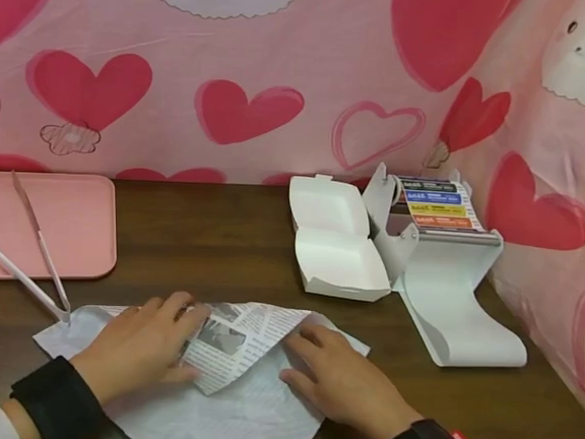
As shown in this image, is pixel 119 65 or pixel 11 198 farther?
pixel 11 198

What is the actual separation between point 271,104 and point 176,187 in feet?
0.791

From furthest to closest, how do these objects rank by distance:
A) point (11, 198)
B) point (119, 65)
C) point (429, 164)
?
point (429, 164)
point (11, 198)
point (119, 65)

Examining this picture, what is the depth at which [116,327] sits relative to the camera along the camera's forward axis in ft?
1.555

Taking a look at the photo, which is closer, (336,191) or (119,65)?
(119,65)

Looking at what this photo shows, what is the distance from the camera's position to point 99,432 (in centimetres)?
47.1

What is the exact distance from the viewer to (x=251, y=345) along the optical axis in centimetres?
56.1

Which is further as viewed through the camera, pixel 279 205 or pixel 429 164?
pixel 429 164

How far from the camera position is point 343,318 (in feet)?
2.292

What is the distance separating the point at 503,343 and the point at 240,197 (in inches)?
16.39

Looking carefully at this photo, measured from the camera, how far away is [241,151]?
2.493 feet

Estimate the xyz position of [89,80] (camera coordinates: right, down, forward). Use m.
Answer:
(-0.254, -0.195, 0.553)

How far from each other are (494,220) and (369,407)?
39.4 centimetres

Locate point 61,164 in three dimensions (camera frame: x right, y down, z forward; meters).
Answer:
(-0.355, -0.092, 0.682)

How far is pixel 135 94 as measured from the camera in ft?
1.943

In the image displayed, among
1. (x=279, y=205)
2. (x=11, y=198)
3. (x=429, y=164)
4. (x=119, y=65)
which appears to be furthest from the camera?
(x=429, y=164)

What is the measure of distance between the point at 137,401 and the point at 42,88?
43.0cm

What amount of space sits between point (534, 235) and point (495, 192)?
7.8cm

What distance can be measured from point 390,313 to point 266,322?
0.699 ft

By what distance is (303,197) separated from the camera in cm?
80.6

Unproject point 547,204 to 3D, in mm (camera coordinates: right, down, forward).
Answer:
(316, -27, 709)

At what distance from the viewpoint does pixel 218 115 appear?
0.669m

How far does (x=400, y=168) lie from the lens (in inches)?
34.33
